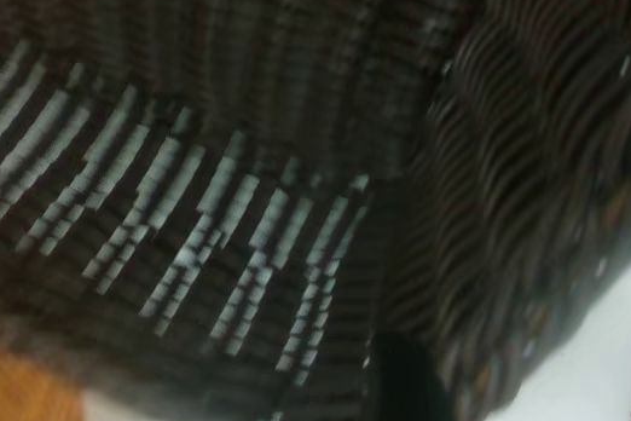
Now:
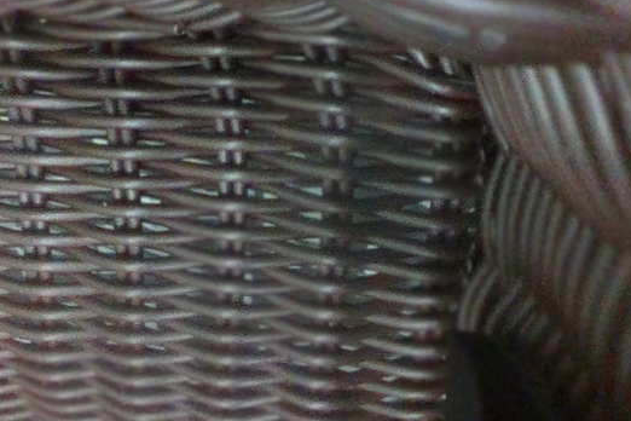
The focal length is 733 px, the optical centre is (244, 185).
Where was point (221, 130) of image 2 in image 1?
out of view
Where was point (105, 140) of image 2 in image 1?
out of view
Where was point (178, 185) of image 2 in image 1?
out of view
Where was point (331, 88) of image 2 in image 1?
out of view
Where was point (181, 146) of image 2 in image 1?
out of view
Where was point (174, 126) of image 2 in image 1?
out of view
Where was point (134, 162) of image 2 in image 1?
out of view
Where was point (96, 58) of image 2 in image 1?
out of view
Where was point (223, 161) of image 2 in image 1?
out of view
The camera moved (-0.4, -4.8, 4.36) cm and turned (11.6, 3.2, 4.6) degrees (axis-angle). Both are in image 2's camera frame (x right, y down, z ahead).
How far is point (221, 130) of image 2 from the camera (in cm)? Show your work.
Same point in image 1: out of view, so can't triangulate
Depth: about 15.7 cm
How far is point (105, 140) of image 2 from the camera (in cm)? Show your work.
Same point in image 1: out of view, so can't triangulate
Depth: about 16.4 cm
